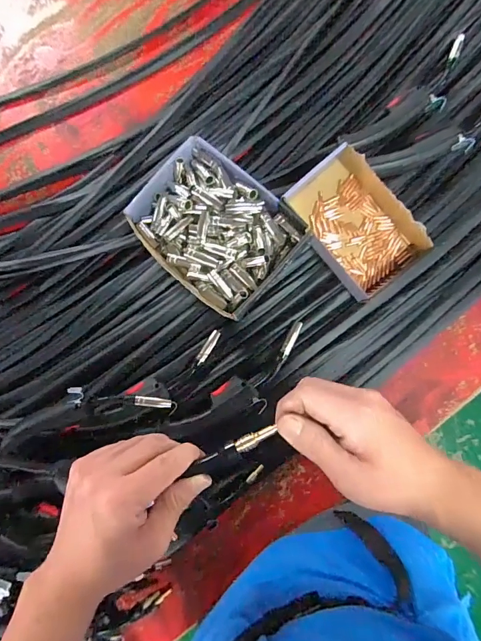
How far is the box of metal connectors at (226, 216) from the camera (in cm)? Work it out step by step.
Endpoints: (147, 182), (268, 285)
Physical size: about 25.0 cm
Size in pixels = sqrt((268 - 147)^2 + (285 - 182)^2) = 159 px
Focal length: about 390 px
Distance from the camera = focal length * physical size / size in pixels = 390 * 25.0 / 159 = 61.3 cm
